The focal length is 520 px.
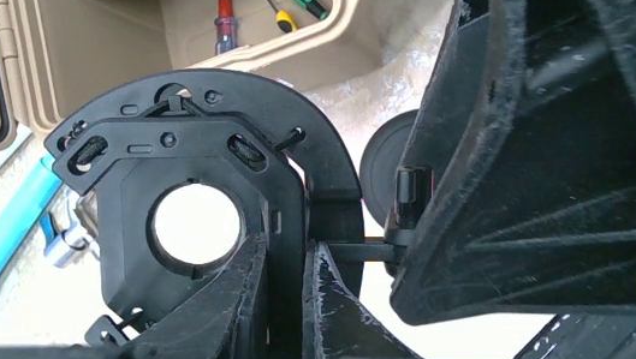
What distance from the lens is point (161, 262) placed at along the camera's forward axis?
164 millimetres

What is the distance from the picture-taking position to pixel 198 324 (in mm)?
85

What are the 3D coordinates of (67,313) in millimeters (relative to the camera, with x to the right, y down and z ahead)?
(-265, 142, 548)

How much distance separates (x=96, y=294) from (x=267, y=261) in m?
0.465

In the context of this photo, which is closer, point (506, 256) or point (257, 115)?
point (506, 256)

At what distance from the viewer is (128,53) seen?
16.95 inches

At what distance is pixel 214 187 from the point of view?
0.503 ft

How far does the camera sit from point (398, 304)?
14.8 cm

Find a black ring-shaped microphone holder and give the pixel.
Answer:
(185, 196)

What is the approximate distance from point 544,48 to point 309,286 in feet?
0.210

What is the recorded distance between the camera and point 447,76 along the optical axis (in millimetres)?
168

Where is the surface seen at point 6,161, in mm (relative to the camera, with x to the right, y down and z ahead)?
(-347, -20, 572)

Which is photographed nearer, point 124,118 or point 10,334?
point 124,118

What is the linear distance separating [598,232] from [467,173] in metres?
0.032

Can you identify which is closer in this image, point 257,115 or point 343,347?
point 343,347

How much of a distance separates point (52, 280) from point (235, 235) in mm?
482

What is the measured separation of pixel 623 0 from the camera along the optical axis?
3.11 inches

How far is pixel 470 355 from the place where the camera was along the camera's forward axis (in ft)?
1.371
